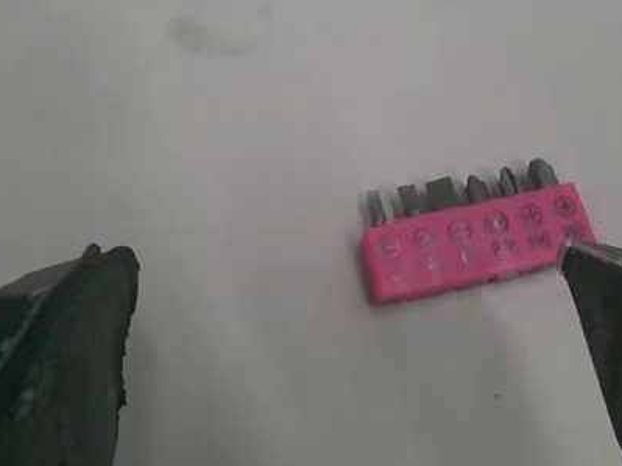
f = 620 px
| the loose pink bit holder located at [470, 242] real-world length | 5.2 cm. |
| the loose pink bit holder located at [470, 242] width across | 1.8 cm. |
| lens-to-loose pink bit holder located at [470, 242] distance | 13.5 cm. |
